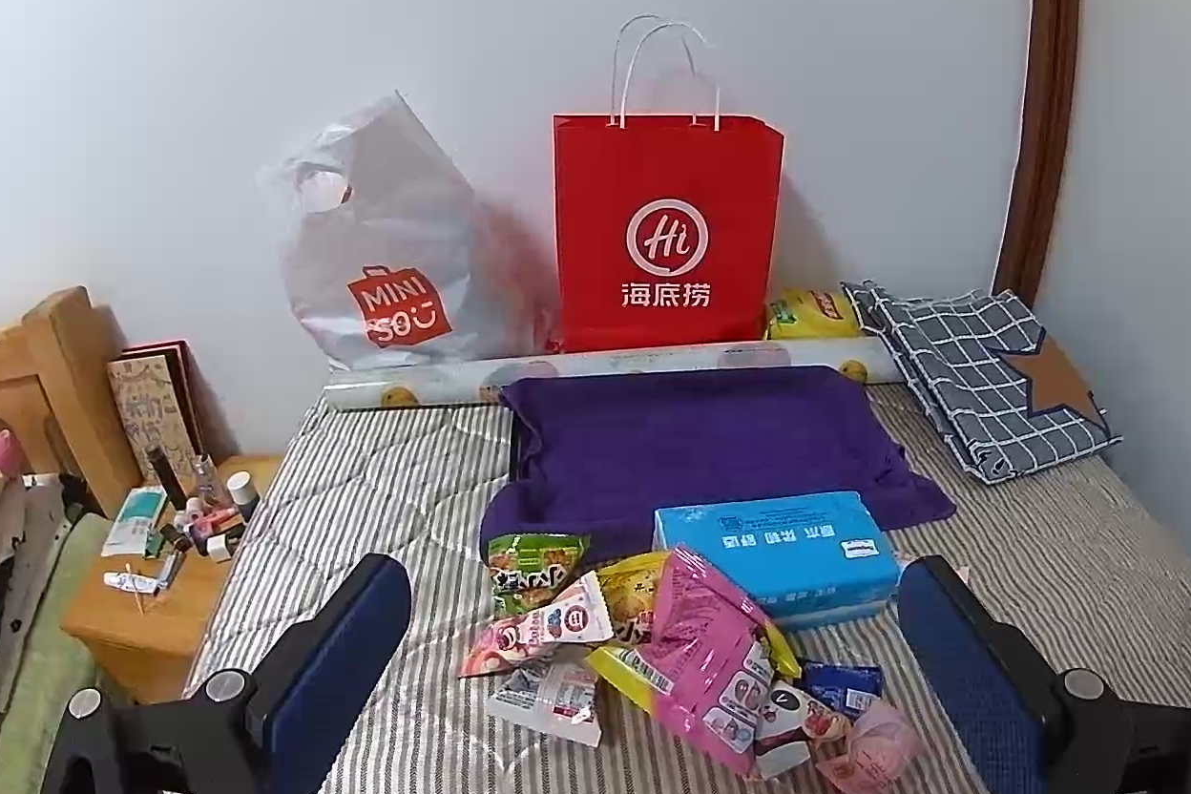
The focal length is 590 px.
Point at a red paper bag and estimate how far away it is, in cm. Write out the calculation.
Position in the image: (667, 231)
Edge pixels: (556, 207), (776, 200)
Size in pixels = √((776 - 556)² + (207 - 200)²) = 220 px
Physical size ≈ 22.4 cm
Depth = focal length · physical size / size in pixels = 590 · 22.4 / 220 = 60.1 cm
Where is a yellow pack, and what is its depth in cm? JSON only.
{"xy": [810, 314], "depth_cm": 70.1}
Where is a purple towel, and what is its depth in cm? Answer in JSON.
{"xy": [696, 441], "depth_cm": 55.0}
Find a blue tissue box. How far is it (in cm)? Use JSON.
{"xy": [777, 551], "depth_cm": 36.3}
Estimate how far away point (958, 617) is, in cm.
8.4
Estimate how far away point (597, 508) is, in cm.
47.1
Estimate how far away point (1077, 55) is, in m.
0.572
